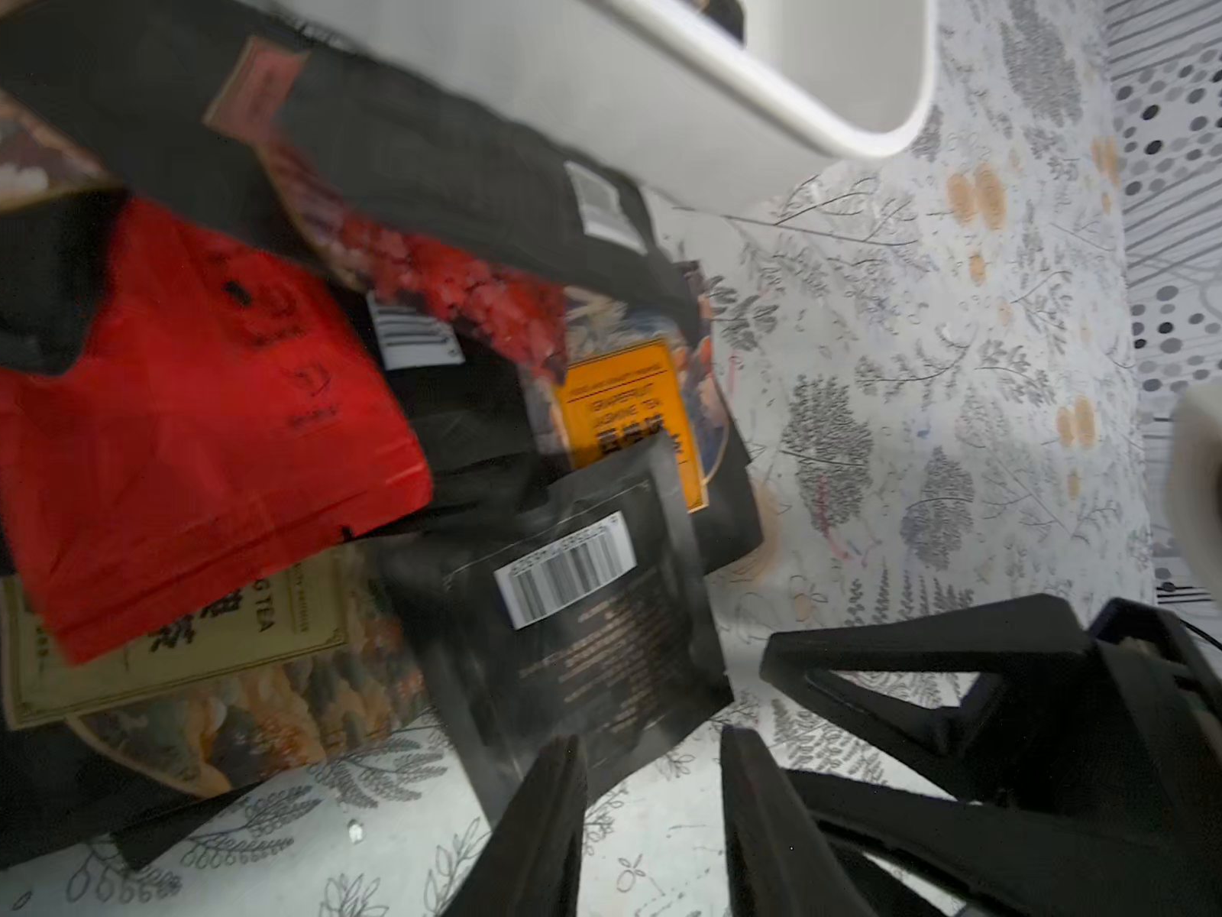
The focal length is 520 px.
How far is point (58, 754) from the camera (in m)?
0.086
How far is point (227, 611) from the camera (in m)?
0.098
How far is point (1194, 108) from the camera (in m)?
0.488
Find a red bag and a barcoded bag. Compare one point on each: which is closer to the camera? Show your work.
Red bag: pixel (221, 441), depth ~ 8.1 cm
Barcoded bag: pixel (552, 609), depth ~ 13.3 cm
Compare the depths: 8.1 < 13.3
Closer: red bag
